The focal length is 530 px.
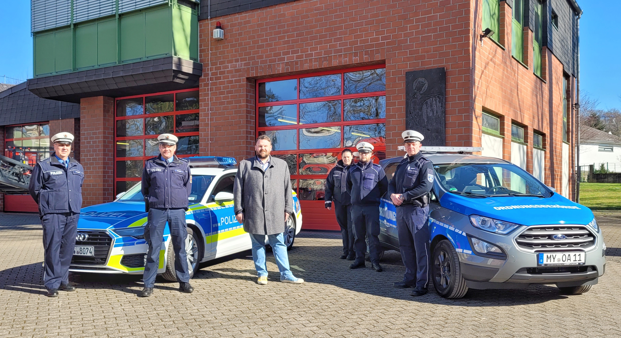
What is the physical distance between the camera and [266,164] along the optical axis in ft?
22.6

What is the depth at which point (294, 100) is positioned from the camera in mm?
13969

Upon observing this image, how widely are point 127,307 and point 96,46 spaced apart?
39.5 ft

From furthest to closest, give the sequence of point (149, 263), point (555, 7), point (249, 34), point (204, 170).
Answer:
point (555, 7), point (249, 34), point (204, 170), point (149, 263)

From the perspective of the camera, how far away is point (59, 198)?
6.39m

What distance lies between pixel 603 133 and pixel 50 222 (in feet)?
238

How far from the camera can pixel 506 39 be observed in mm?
14203

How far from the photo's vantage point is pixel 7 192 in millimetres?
16031

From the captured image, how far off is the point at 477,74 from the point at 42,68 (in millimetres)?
13119

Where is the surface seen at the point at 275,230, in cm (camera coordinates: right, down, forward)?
(-44, 78, 678)

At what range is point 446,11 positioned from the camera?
1174 cm

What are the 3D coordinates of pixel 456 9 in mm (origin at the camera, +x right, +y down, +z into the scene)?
(3198, -3475, 11617)

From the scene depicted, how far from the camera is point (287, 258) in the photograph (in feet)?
23.0

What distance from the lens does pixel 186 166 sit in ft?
21.4

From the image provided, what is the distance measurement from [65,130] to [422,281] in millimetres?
15820

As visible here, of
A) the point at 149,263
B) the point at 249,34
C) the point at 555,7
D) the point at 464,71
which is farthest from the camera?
the point at 555,7

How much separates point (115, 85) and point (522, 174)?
39.8 ft

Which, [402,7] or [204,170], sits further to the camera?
[402,7]

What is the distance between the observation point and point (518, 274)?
5254 millimetres

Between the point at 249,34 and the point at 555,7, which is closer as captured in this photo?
the point at 249,34

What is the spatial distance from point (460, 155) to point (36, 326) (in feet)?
18.1

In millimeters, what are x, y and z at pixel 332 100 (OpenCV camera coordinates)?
(558, -1723, 13477)

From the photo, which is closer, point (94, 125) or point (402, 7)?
point (402, 7)
